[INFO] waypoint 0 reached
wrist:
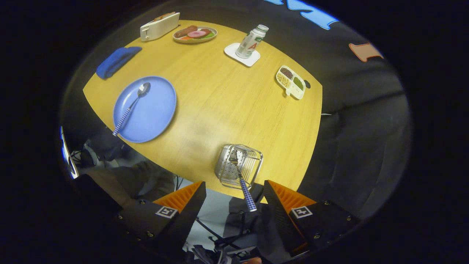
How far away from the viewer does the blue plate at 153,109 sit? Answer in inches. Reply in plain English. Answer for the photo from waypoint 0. Somewhere near 10.3 in.
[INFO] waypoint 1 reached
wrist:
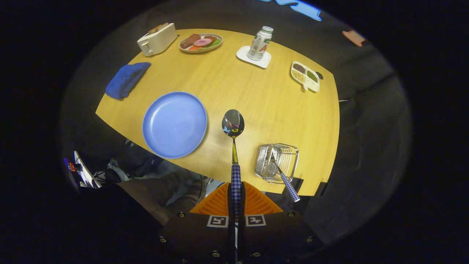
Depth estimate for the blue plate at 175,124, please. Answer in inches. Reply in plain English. It's 12.1 in away.
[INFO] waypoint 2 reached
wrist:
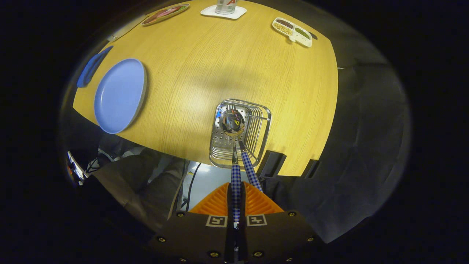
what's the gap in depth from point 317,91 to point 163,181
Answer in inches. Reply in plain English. 6.0 in, approximately.
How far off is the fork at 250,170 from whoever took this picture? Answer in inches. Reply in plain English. Depth: 5.8 in.
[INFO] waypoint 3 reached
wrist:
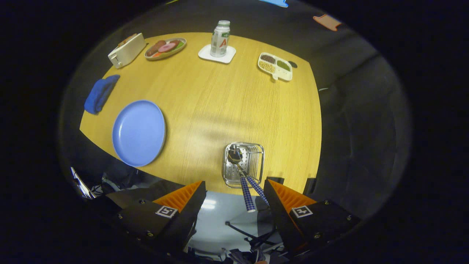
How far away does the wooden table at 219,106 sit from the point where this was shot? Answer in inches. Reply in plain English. It's roughly 12.8 in from the lens.
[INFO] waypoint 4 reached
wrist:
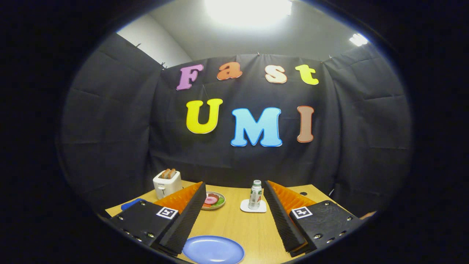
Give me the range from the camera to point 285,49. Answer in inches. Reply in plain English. Estimated at 49.8 in.
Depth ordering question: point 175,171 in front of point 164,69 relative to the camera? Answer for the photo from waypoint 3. Yes.
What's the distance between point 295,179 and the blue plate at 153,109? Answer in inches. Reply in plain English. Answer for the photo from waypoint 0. 21.3 in
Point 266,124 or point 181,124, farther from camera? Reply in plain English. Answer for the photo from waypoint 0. Point 266,124, it's more distant.
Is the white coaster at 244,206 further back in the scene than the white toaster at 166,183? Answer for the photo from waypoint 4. Yes.
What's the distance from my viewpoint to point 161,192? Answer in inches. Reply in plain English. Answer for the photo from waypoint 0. I'd estimate 18.1 in.
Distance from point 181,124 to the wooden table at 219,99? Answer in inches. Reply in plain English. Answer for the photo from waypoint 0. Around 5.4 in, point to point.
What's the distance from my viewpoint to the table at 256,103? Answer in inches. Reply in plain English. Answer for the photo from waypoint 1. Around 14.0 in.
